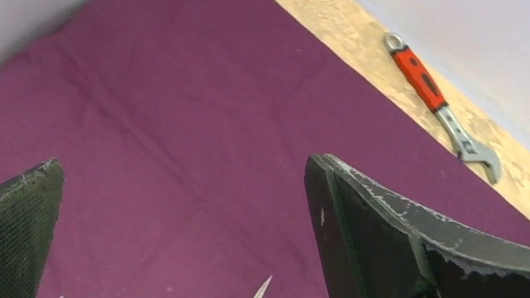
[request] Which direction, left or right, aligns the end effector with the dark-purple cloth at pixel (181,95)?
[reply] Left
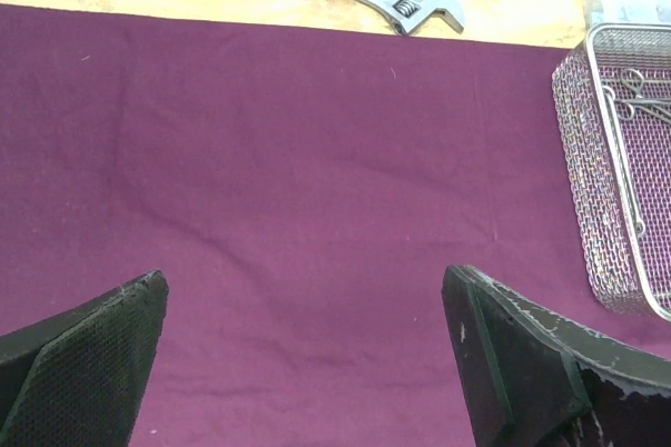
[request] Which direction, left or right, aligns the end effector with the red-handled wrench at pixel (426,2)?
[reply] Right
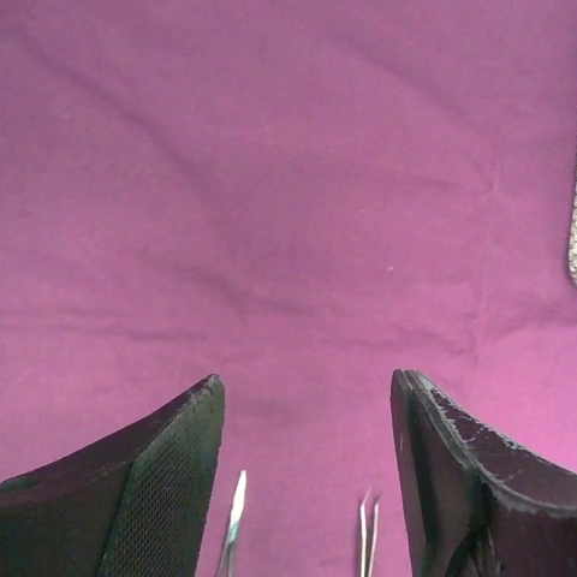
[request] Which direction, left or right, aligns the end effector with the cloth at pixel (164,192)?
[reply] Left
